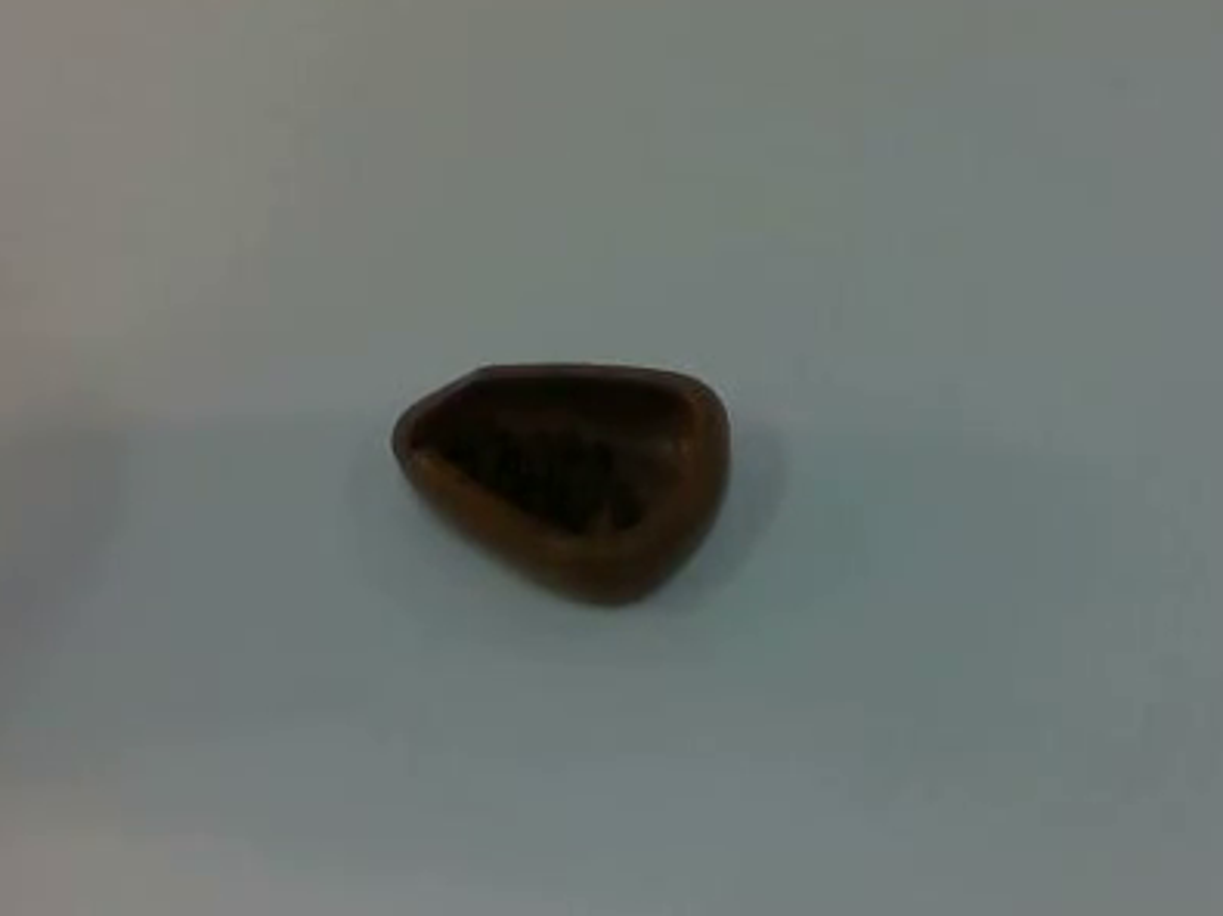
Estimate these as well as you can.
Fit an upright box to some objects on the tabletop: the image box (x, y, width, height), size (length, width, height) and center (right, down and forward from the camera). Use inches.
- brown wooden bowl: [393, 365, 338, 238]; [3.5, 2.7, 1.1]; [-0.6, 0.3, 20.6] in

